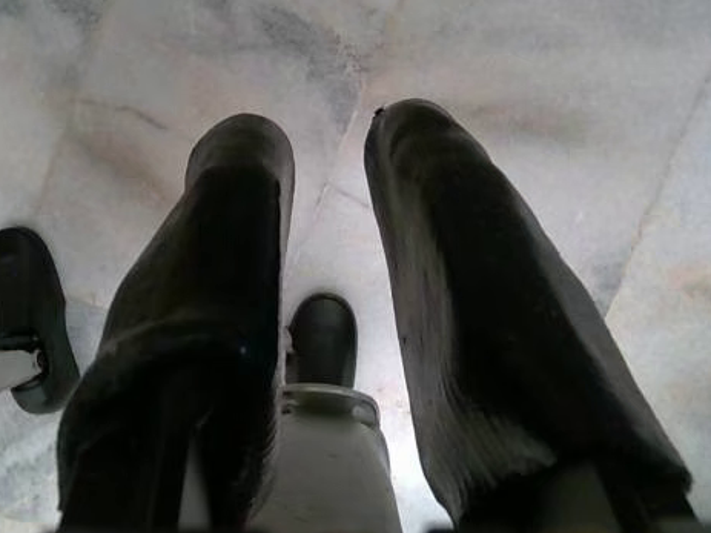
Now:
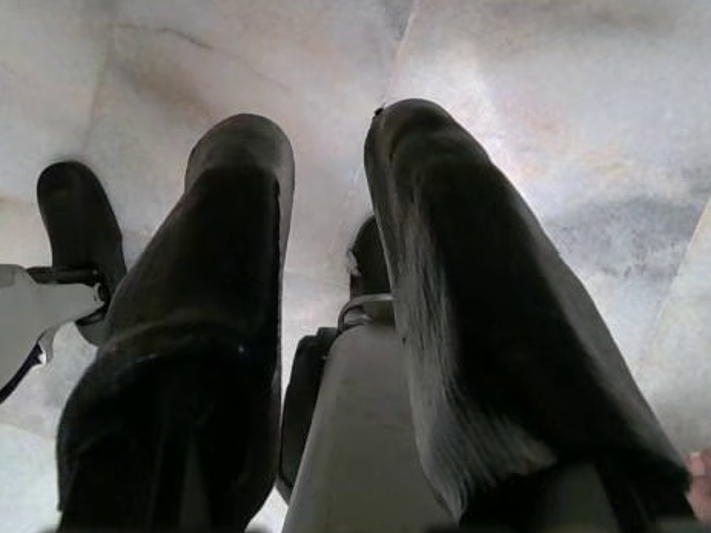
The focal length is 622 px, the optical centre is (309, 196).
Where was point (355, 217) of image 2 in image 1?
[293, 297]
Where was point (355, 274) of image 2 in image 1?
[290, 351]
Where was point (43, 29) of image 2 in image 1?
[6, 100]
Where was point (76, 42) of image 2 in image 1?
[37, 114]
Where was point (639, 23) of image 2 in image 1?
[555, 134]
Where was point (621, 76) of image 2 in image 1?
[539, 179]
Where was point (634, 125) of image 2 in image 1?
[550, 224]
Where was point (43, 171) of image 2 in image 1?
out of view
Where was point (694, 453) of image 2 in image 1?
out of view
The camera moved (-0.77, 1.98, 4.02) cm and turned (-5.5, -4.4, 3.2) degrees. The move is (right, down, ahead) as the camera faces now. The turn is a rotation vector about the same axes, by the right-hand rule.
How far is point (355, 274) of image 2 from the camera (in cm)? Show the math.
In image 1: (290, 351)
Lens distortion: small
Corrected for the turn = (290, 351) rotated by (5.5, 4.4, -3.2) degrees = (345, 288)
Parallax in y = 288 - 274 = 14 px
Pixels from centre = 288 - 196 = 92 px
Depth = (focal length · move down - pixels from centre · move ahead) / parallax = (622 · 1.98 - 92 · 4.02) / 14 = (1231.56 - 369.84) / 14 = 861.72 / 14 = 61.6 cm
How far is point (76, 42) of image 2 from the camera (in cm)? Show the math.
In image 1: (37, 114)
Lens distortion: small
Corrected for the turn = (37, 114) rotated by (5.5, 4.4, -3.2) degrees = (83, 70)
Parallax in y = 70 - 42 = 28 px
Pixels from centre = 70 - 196 = -126 px
Depth = (focal length · move down - pixels from centre · move ahead) / parallax = (622 · 1.98 - (-126) · 4.02) / 28 = (1231.56 - (-506.52)) / 28 = 1738.08 / 28 = 62.1 cm
